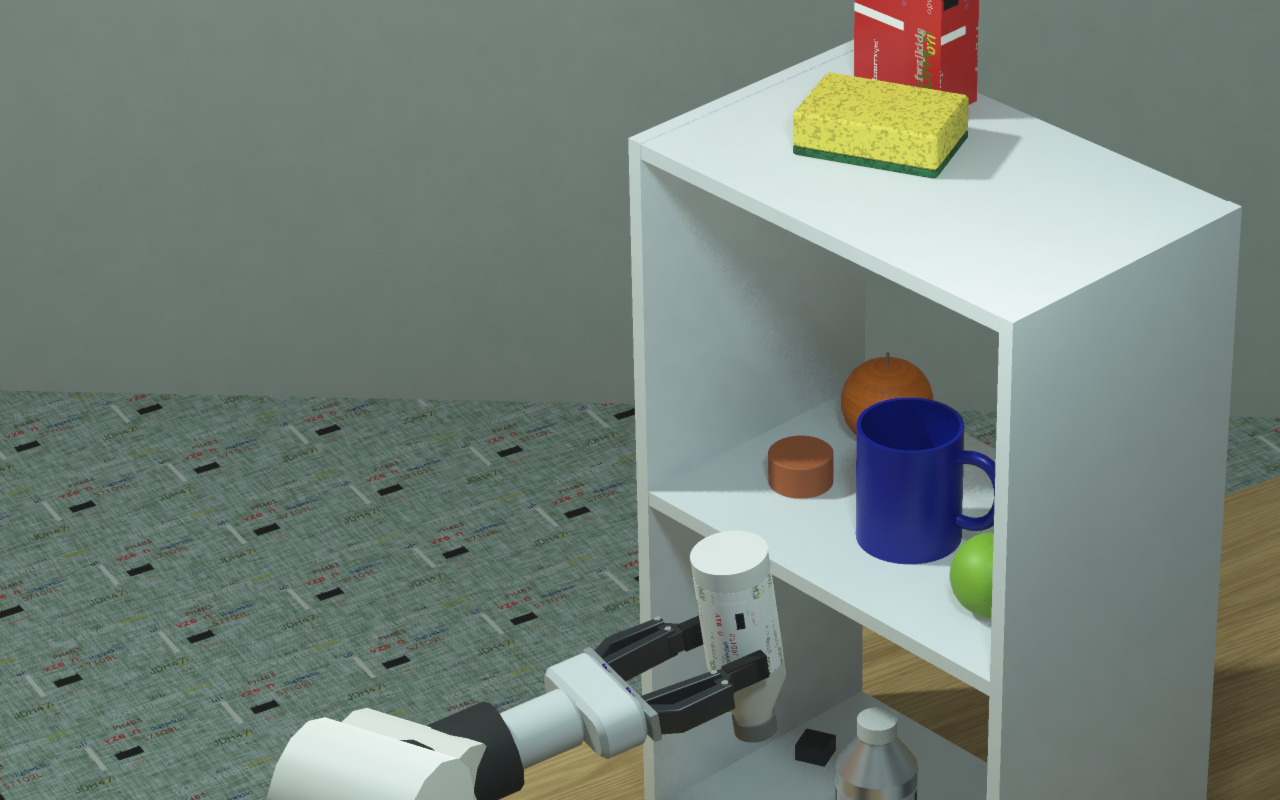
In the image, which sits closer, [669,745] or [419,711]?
[669,745]

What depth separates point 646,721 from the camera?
2753mm

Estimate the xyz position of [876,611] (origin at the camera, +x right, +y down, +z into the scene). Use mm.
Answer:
(167, 150, 2965)

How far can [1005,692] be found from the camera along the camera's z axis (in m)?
2.883

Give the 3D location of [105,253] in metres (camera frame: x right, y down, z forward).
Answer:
(-0.690, -0.189, 5.407)

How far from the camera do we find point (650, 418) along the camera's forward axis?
3.080 metres

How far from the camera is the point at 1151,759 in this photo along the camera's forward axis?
3.044m

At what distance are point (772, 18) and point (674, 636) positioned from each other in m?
2.428

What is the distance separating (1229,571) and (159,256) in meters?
2.190

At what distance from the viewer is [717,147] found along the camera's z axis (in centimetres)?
295.5

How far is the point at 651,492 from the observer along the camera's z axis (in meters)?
3.108

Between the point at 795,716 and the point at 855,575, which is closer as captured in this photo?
the point at 855,575

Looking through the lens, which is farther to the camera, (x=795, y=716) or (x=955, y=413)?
(x=795, y=716)

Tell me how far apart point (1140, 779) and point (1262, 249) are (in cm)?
231.9

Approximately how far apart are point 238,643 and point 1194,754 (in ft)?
6.935

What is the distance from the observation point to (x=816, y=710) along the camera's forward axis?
335.6cm

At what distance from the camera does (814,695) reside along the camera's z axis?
334.6 cm
